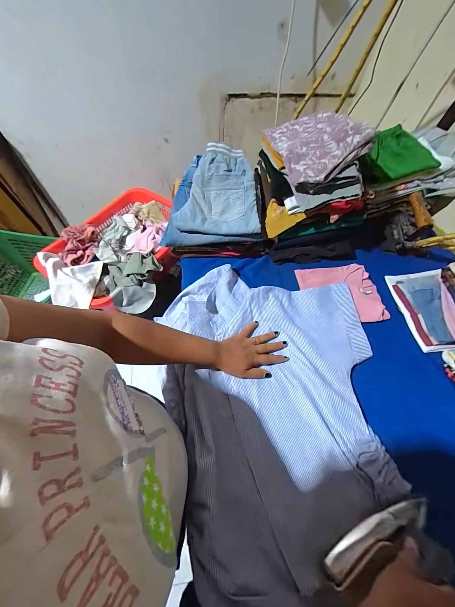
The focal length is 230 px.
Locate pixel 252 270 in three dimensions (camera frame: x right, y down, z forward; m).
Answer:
(0.068, -0.090, 0.638)

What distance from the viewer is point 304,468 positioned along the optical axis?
1.367 feet

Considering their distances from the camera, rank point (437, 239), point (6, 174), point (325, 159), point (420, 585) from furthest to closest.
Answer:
point (6, 174) → point (437, 239) → point (325, 159) → point (420, 585)

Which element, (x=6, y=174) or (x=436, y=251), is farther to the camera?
(x=6, y=174)

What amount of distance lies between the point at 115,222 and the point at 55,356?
1.197m

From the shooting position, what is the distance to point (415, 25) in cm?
51.3

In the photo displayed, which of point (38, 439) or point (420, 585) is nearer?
point (38, 439)

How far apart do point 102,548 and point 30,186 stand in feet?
5.820

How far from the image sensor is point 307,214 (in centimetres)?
56.5

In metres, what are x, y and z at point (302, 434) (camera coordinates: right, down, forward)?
(0.143, 0.249, 0.445)

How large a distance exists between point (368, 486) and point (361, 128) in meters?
0.703

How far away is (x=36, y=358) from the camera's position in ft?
0.641

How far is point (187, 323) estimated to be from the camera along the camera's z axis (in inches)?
20.81

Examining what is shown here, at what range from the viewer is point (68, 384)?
0.198 meters

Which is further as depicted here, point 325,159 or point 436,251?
point 436,251

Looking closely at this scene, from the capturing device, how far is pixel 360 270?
2.065ft

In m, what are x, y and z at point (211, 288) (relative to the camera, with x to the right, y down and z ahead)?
(-0.040, -0.037, 0.578)

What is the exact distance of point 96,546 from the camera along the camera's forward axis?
0.151 meters

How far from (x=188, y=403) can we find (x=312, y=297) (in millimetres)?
377

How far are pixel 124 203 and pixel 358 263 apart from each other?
3.923 feet

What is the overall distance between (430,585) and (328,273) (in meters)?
0.540

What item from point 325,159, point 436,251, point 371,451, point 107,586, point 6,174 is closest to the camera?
point 107,586

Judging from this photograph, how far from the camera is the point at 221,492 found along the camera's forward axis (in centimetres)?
38.2
